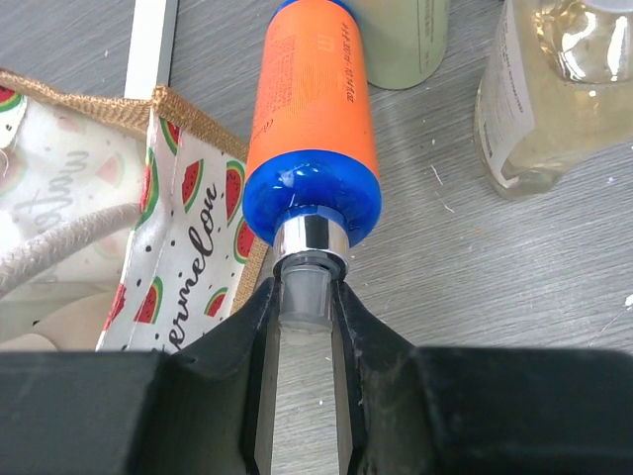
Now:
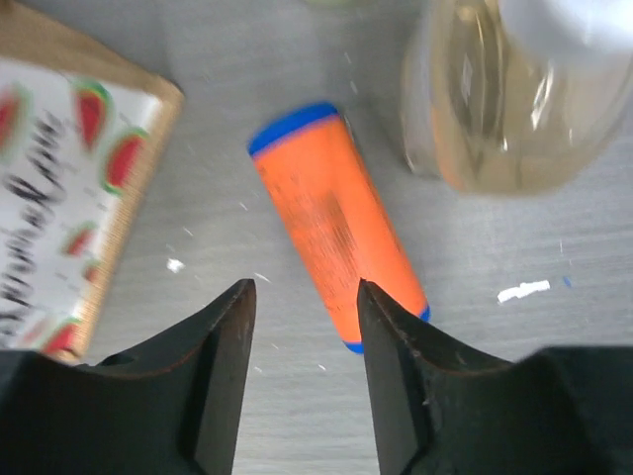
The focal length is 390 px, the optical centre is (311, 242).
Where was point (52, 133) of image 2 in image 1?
[213, 198]
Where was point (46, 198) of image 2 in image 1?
[204, 249]
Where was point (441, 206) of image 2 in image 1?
[536, 227]
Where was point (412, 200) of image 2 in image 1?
[507, 226]
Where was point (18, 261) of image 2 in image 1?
[181, 307]
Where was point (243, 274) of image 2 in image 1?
hidden
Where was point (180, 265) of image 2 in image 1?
hidden
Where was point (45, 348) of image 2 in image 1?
hidden
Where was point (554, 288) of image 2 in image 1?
out of view
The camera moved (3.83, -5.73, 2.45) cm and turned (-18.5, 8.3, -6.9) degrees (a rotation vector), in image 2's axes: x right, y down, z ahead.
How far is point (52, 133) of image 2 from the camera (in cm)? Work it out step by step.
In image 1: (213, 198)
Lens distortion: small
Corrected for the turn = (213, 198) rotated by (18.5, -8.3, 6.9) degrees = (151, 37)
Disparity in x = 151 - 52 = 99 px
Pixels from centre = 151 - 311 = -160 px
Depth = (focal length * move right - pixels from centre * move ahead) / disparity = (390 * 3.83 - (-160) * 2.45) / 99 = (1493.7 - (-392)) / 99 = 1885.7 / 99 = 19.0 cm
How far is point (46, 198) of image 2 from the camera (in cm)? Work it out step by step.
In image 1: (204, 249)
Lens distortion: small
Corrected for the turn = (204, 249) rotated by (18.5, -8.3, 6.9) degrees = (140, 98)
Disparity in y = 98 - 198 = -100 px
Pixels from centre = 98 - 242 = -144 px
Depth = (focal length * move down - pixels from centre * move ahead) / disparity = (390 * (-5.73) - (-144) * 2.45) / (-100) = (-2234.7 - (-352.8)) / (-100) = -1881.9 / (-100) = 18.8 cm
